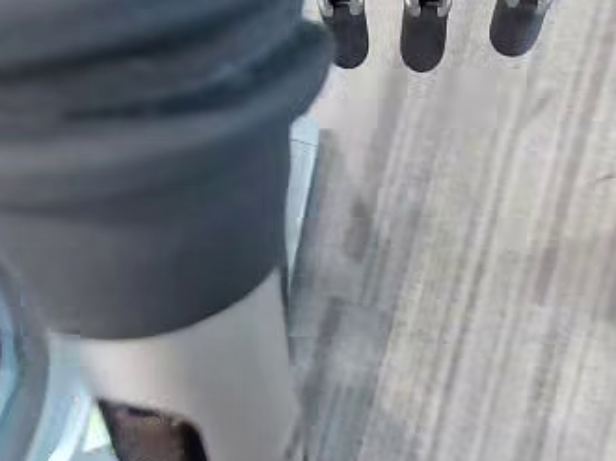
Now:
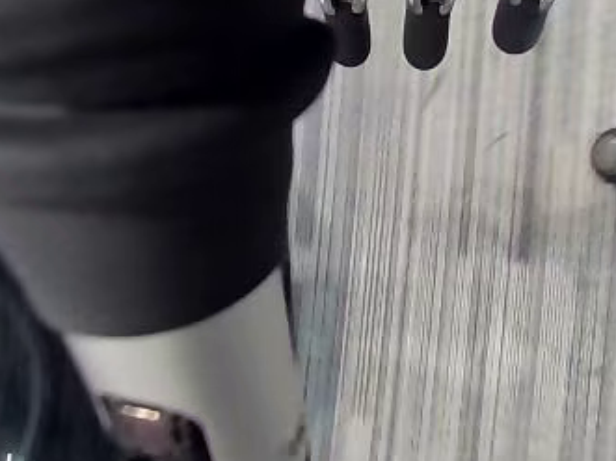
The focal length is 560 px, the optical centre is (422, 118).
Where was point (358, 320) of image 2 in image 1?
[402, 355]
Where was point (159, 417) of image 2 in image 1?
on the gripper
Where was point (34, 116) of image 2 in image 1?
on the gripper
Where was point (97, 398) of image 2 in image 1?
on the gripper
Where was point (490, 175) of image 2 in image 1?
[587, 219]
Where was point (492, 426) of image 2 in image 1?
out of view
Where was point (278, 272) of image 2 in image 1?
on the gripper
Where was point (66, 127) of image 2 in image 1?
on the gripper
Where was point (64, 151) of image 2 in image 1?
on the gripper
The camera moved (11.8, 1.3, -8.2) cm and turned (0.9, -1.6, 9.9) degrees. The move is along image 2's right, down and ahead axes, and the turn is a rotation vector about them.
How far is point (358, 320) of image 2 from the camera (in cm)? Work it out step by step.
Same point in image 1: (402, 355)
Lens distortion: small
Without the rotation = (402, 355) rotated by (-0.9, 1.6, -9.9) degrees = (460, 364)
Shift in x = 460 - 358 = 102 px
Pixels from centre = 460 - 422 = 38 px
Depth = (focal length · move right - pixels from centre · move ahead) / shift = (560 · 11.8 - 38 · (-8.2)) / 102 = (6608 - (-311.6)) / 102 = 6919.6 / 102 = 67.8 cm
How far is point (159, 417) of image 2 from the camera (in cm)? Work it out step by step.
Same point in image 1: it moves with the camera, so can't triangulate
Estimated depth ≈ 6.0 cm
